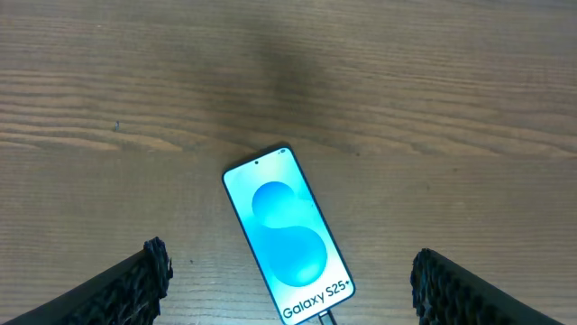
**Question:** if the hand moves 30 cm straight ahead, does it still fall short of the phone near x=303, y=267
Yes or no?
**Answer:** No

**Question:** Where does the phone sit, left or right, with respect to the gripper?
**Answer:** right

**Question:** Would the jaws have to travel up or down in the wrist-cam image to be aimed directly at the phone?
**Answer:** down

